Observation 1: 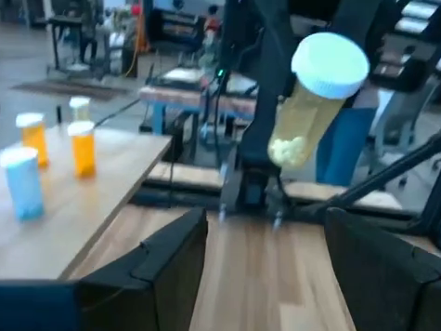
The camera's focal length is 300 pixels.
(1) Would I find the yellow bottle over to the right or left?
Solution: Left.
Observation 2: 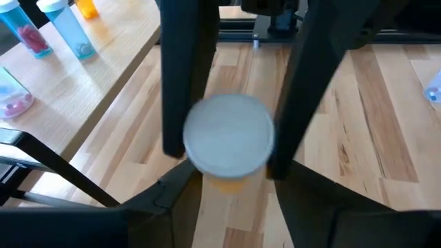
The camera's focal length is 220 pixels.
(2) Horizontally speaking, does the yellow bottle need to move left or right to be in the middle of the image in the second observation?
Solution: Right.
